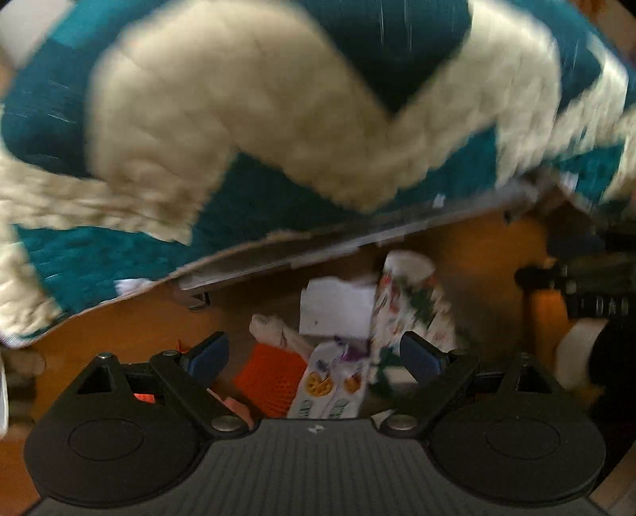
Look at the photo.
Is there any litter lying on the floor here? Yes, some wrappers and paper-like scraps are lying on the floor.
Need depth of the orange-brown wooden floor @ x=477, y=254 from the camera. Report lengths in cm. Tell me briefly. The orange-brown wooden floor @ x=477, y=254 sits 45.5 centimeters from the camera.
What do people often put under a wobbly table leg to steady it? A folded piece of cardboard
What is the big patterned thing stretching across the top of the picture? It's a quilted bed cover with a zigzag pattern.
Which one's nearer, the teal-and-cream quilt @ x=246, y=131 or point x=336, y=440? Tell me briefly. Between the teal-and-cream quilt @ x=246, y=131 and point x=336, y=440, the one more in the foreground is point x=336, y=440.
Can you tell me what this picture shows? A black gripper points toward a small pile of wrappers and scraps on a wooden floor, beneath the edge of a bed with a teal and cream cover.
